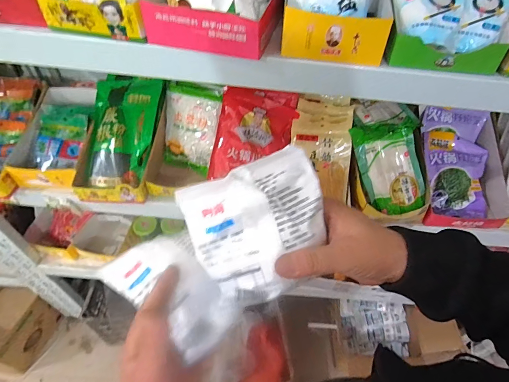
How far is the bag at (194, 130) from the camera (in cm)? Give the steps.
Edge pixels: (210, 84), (200, 175)
Actual size ≈ 21.5 cm
Apparent size = sqrt((210 - 200)^2 + (175 - 84)^2) = 92 px
Focal length ≈ 320 px
Depth = focal length * actual size / apparent size = 320 * 21.5 / 92 = 74.8 cm
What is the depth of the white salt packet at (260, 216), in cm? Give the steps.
Edge pixels: (195, 256), (323, 204)
Actual size ≈ 12.0 cm
Apparent size = sqrt((323 - 195)^2 + (256 - 204)^2) = 138 px
Depth = focal length * actual size / apparent size = 320 * 12.0 / 138 = 27.8 cm
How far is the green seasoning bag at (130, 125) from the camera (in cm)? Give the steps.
Edge pixels: (129, 77), (113, 188)
Actual size ≈ 24.9 cm
Apparent size = sqrt((129 - 113)^2 + (188 - 77)^2) = 112 px
Depth = focal length * actual size / apparent size = 320 * 24.9 / 112 = 71.1 cm
